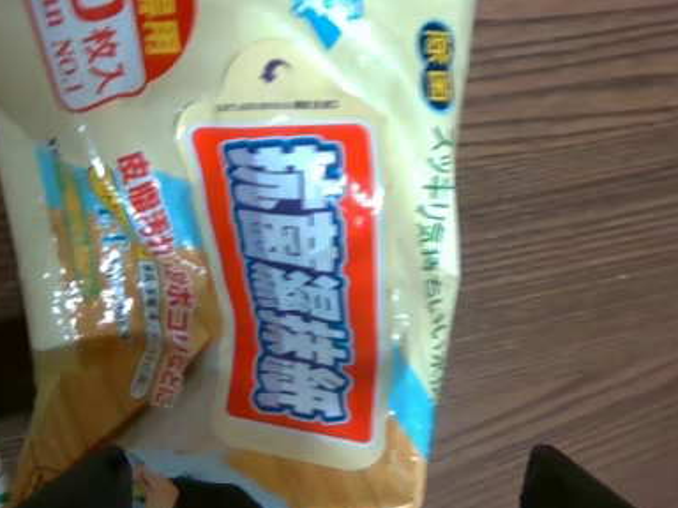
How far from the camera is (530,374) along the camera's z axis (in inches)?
9.41

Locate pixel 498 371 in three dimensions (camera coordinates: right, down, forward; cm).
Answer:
(6.5, 4.8, 23.3)

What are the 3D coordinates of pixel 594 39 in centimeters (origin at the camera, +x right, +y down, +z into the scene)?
(7.8, -6.6, 18.1)

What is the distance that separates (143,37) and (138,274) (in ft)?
0.212

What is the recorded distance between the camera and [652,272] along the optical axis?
233 millimetres

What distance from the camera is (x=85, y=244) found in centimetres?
15.0

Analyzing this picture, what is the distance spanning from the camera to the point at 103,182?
135 mm

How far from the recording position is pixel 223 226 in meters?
0.142

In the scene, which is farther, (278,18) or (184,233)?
(184,233)

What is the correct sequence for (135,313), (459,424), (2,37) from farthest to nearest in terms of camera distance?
1. (459,424)
2. (135,313)
3. (2,37)

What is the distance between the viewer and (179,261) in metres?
0.154

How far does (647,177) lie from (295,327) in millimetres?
144

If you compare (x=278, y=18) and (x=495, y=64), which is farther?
(x=495, y=64)

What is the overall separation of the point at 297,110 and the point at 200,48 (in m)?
0.024

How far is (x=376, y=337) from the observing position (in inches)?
5.60

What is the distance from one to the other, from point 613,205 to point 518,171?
0.045 metres

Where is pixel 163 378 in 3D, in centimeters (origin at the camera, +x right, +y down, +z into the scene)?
(-5.1, 3.6, 16.3)

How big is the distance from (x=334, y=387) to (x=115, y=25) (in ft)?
0.329

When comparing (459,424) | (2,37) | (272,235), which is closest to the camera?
(2,37)

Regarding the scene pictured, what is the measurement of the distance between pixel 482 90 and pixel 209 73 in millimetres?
90

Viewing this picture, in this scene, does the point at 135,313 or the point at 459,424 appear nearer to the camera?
the point at 135,313

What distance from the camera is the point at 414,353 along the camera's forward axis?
142mm

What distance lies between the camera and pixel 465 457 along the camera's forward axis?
251 mm
